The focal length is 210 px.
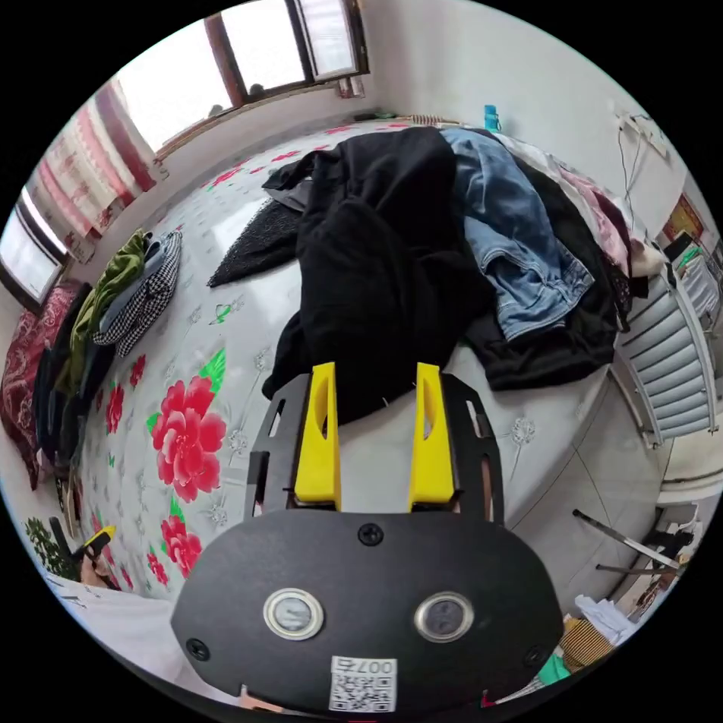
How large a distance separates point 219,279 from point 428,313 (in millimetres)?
400

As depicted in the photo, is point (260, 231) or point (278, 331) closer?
point (278, 331)

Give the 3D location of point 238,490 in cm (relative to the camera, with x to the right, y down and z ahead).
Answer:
(-15.6, 16.0, 21.1)

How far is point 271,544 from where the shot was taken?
1.55 inches

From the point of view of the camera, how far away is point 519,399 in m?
0.20

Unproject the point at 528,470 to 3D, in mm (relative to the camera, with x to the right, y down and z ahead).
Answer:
(189, 121, 176)

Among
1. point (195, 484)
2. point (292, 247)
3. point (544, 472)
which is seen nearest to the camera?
point (544, 472)

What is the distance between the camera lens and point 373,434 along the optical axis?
0.722ft

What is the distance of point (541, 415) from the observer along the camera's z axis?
193mm

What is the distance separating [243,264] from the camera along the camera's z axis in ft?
1.14

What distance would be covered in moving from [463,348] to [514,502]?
194 mm

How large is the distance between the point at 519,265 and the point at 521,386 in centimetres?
16.2

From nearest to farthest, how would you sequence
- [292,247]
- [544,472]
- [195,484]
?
[544,472], [195,484], [292,247]

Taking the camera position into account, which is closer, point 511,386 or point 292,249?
point 511,386

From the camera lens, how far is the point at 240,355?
0.933 feet

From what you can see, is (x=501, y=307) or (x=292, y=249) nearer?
(x=501, y=307)

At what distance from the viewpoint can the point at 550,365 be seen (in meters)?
0.19

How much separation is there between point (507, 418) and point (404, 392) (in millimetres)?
124

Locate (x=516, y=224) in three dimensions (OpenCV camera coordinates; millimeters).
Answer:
(220, -199, 220)

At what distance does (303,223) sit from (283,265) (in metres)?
0.09

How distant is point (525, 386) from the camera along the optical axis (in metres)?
0.20

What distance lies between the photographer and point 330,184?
15.03 inches

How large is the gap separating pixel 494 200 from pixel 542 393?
0.27m
